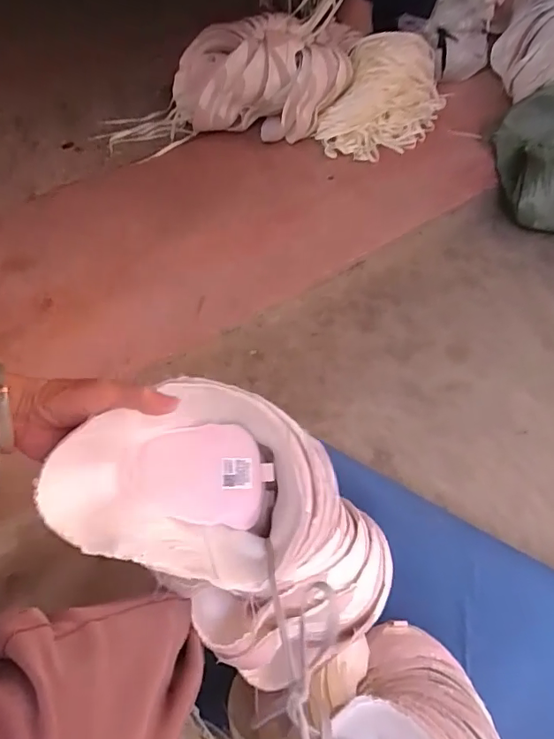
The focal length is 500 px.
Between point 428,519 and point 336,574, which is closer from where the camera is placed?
point 336,574

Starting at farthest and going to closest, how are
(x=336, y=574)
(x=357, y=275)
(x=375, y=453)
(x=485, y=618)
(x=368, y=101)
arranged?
(x=368, y=101)
(x=357, y=275)
(x=375, y=453)
(x=485, y=618)
(x=336, y=574)

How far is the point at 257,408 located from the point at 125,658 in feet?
0.659

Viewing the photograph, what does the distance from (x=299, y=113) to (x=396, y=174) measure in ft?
0.870

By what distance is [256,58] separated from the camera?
1.076 metres

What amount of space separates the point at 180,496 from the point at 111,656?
14.4 cm

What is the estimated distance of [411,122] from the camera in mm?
1194

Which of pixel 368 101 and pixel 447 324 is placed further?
pixel 368 101

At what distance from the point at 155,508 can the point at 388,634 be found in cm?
32.8

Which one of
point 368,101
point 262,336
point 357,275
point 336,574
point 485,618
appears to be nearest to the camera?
point 336,574

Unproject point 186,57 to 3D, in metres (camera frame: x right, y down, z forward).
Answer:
(-0.218, -0.757, 1.172)

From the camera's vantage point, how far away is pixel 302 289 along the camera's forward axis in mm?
896

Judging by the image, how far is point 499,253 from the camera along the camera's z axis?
1.011m

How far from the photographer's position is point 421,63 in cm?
118.7

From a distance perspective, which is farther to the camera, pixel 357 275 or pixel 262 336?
pixel 357 275

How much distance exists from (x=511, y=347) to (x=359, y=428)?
332 millimetres

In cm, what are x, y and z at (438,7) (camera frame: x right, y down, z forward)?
(41.4, -92.8, 125.9)

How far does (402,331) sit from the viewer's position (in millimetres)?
891

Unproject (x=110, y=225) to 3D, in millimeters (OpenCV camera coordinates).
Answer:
(-347, -300, 1015)

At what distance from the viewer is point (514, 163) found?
1100 mm

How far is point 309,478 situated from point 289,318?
0.502 metres

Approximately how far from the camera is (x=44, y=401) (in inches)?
13.59

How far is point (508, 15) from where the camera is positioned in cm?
152.0
